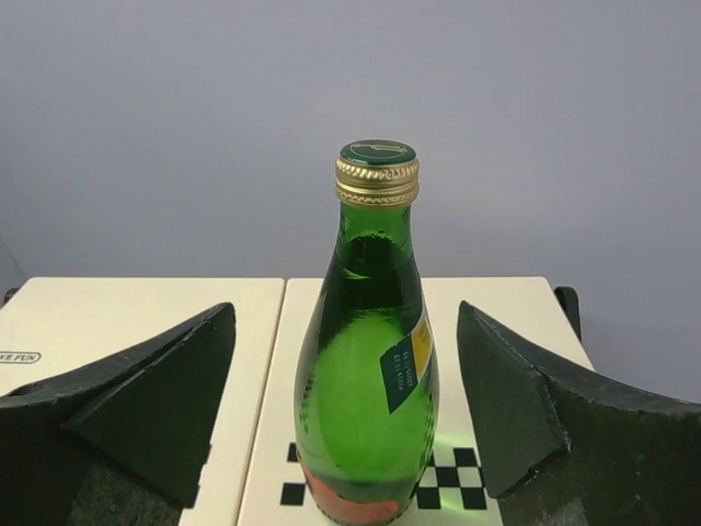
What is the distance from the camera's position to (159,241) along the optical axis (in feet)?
2.03

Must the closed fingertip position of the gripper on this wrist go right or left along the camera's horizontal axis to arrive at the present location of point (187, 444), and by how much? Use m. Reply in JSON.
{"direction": "left", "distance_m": 0.039}

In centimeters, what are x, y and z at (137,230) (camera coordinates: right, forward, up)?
(-32.0, 62.0, 4.4)

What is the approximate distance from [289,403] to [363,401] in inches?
5.05

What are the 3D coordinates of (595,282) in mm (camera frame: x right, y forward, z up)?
(255, 461, -23)

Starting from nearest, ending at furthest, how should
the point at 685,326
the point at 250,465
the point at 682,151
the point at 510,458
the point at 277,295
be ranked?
the point at 510,458 → the point at 250,465 → the point at 277,295 → the point at 682,151 → the point at 685,326

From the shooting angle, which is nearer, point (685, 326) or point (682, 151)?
point (682, 151)

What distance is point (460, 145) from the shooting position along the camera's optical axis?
442mm

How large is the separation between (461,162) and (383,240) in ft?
1.10

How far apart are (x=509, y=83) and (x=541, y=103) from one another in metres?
0.04

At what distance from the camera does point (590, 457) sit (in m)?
0.06

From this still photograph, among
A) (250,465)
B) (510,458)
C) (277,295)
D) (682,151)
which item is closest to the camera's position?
(510,458)

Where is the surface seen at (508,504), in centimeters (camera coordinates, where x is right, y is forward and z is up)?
(3.4, 9.5, -5.5)

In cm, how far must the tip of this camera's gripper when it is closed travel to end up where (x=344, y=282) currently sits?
1.2

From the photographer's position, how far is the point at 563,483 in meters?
0.07

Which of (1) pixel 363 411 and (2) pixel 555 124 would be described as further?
(2) pixel 555 124

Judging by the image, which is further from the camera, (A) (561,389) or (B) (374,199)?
(B) (374,199)

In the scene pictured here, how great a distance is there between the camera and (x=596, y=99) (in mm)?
396

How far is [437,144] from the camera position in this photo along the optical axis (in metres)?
0.45

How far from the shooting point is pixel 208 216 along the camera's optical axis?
22.08 inches

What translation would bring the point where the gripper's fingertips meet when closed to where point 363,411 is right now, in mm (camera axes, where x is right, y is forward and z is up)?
(7, 19, -40)

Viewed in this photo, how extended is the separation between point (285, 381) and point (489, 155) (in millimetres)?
301

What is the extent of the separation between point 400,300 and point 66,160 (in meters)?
0.63

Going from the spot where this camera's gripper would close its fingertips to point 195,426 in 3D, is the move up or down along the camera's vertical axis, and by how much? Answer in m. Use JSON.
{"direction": "down", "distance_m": 0.026}

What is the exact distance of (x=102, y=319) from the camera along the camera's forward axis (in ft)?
1.11

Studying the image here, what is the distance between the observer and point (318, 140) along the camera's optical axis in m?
0.48

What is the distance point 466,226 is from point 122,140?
1.448 feet
